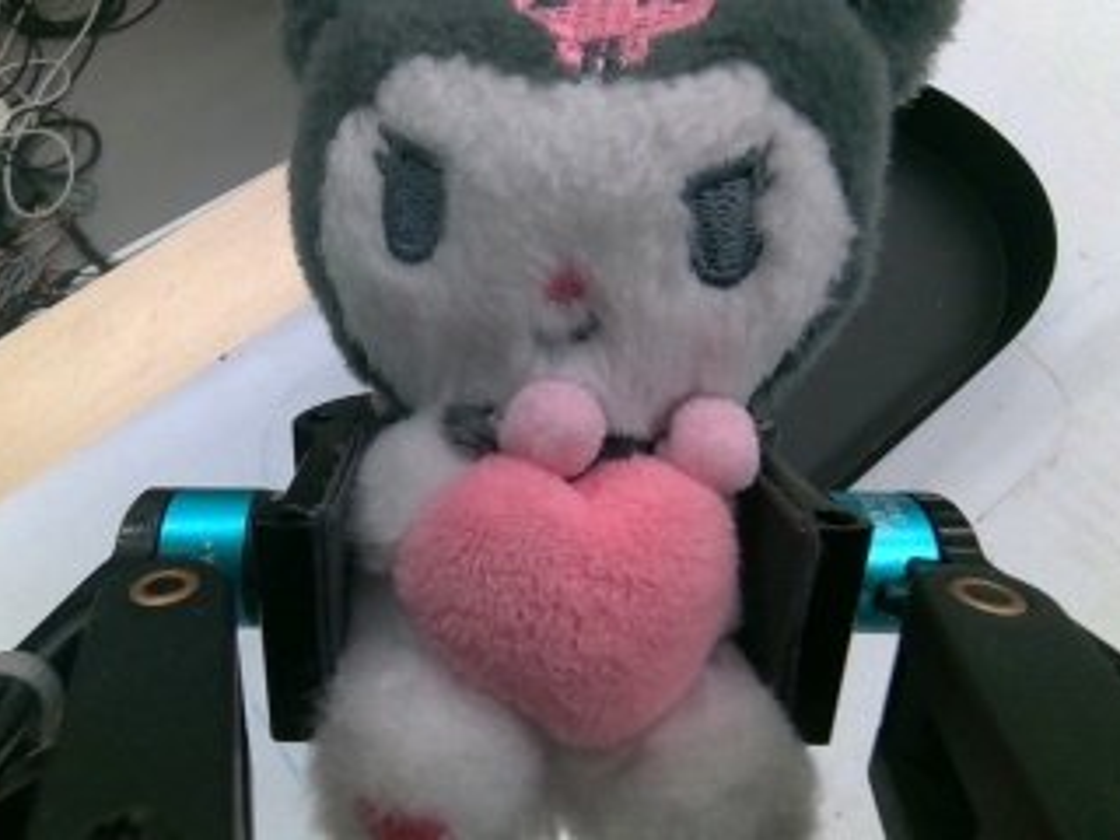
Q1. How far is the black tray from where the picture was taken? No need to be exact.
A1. 33 cm.

